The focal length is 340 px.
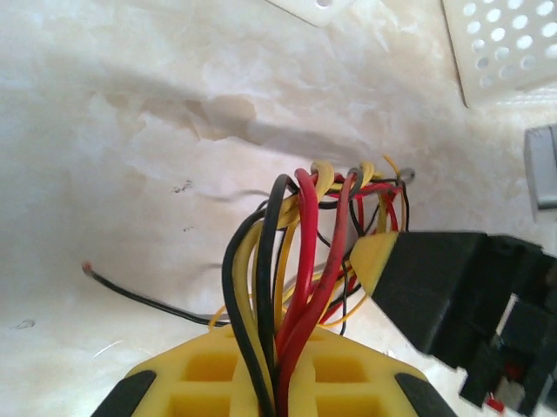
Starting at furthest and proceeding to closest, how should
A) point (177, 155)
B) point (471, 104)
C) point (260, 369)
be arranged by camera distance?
point (471, 104) > point (177, 155) > point (260, 369)

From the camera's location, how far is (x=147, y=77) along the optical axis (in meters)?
0.166

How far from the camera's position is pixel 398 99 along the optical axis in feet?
0.813

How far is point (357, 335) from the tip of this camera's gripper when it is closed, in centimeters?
13.0

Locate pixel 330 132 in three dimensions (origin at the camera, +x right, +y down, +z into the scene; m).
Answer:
(0.036, -0.050, 0.215)

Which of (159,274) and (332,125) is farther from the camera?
(332,125)

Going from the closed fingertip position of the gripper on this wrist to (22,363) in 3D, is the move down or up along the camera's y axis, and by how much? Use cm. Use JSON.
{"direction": "down", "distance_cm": 2.5}

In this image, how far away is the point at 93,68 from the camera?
0.508ft

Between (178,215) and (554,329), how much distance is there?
153 mm

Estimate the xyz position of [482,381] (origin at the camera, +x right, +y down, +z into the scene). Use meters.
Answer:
(0.078, 0.064, 0.126)

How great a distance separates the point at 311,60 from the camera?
214 millimetres

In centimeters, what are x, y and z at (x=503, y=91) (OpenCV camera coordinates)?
(17.4, -9.1, 25.6)

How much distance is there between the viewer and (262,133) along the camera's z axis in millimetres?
192

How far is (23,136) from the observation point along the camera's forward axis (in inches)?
5.48

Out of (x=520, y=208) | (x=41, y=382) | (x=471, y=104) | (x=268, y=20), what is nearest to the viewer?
(x=41, y=382)

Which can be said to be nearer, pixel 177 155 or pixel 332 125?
pixel 177 155

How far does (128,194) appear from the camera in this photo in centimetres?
15.6

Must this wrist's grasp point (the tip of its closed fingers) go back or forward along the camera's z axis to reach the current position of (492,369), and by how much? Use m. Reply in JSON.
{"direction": "forward", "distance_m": 0.032}

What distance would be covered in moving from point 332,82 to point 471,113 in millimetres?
148

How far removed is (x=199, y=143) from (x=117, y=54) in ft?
0.183

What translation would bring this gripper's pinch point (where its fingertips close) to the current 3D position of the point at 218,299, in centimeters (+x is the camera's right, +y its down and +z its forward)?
(-2.7, 0.9, 7.6)

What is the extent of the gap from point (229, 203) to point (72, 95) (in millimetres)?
86

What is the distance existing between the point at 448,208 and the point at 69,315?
254 mm

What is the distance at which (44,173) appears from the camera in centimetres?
14.1

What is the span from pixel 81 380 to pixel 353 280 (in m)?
0.146

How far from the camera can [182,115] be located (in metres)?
0.172
